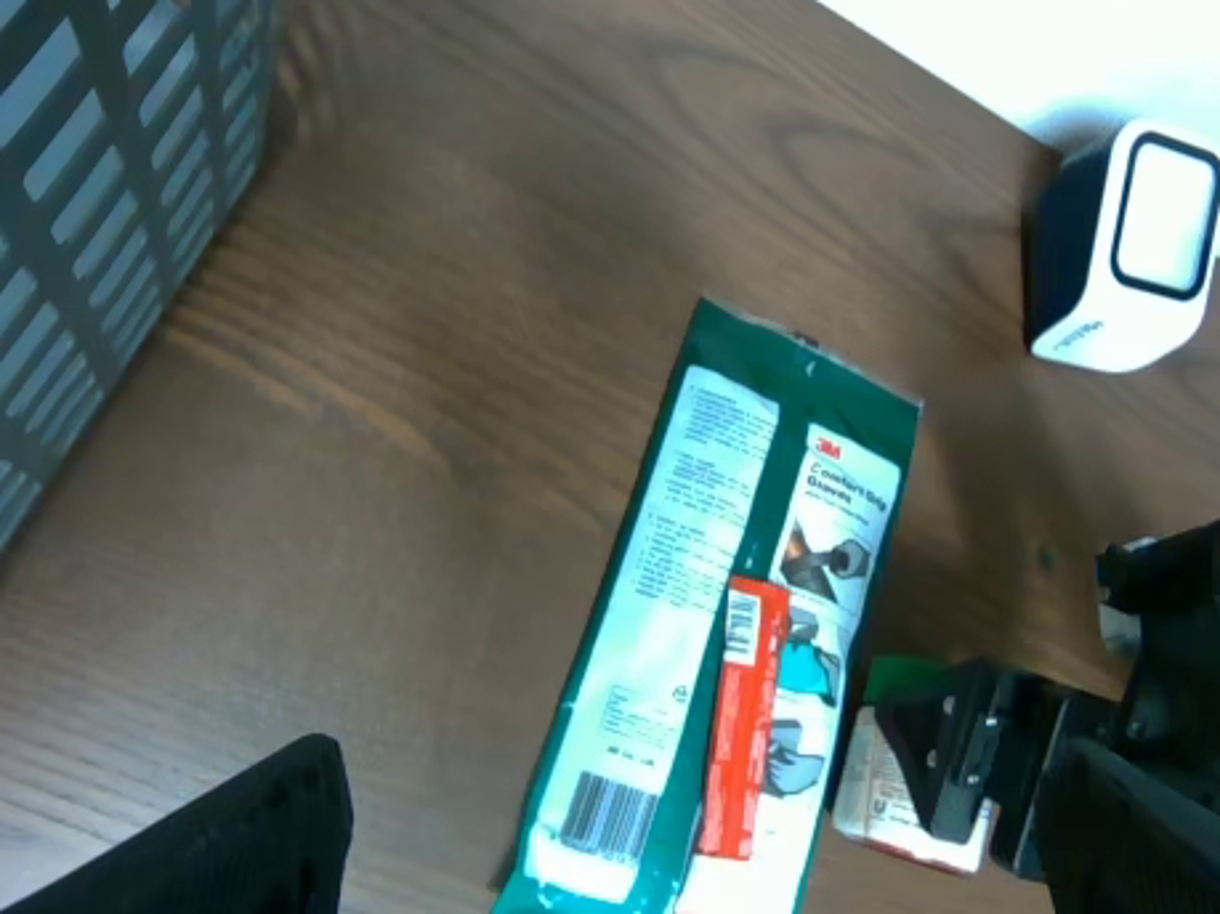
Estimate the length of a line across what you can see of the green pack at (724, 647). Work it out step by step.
Real size: about 12.7 cm
Edges: (592, 607), (841, 684)
Size in the image = sqrt((841 - 592)^2 + (684 - 607)^2) = 261 px
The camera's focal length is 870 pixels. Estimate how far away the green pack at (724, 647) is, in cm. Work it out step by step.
Depth = focal length * real size / size in the image = 870 * 12.7 / 261 = 42.3 cm
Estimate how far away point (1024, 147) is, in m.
0.556
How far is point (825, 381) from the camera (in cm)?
45.8
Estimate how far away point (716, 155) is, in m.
0.468
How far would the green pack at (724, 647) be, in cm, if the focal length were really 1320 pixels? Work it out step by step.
Depth = focal length * real size / size in the image = 1320 * 12.7 / 261 = 64.2 cm
